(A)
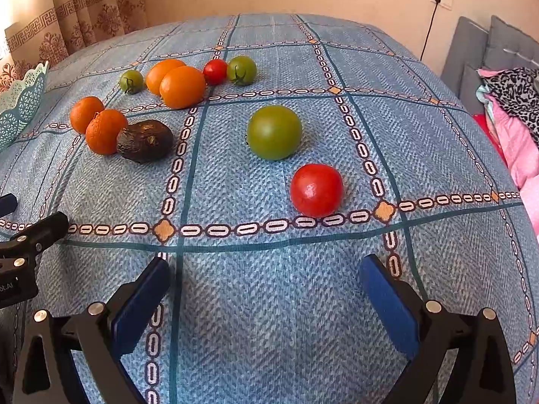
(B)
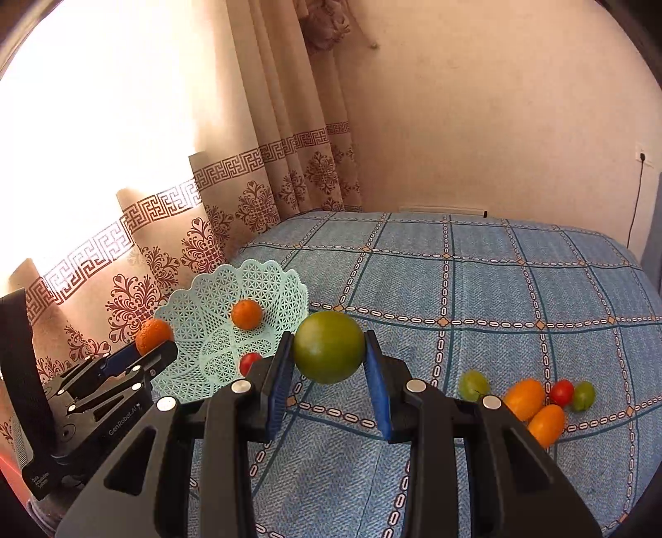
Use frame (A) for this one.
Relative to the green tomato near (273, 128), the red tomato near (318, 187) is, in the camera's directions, 2.0 centimeters right, 3.4 centimeters down and 1.8 centimeters back.
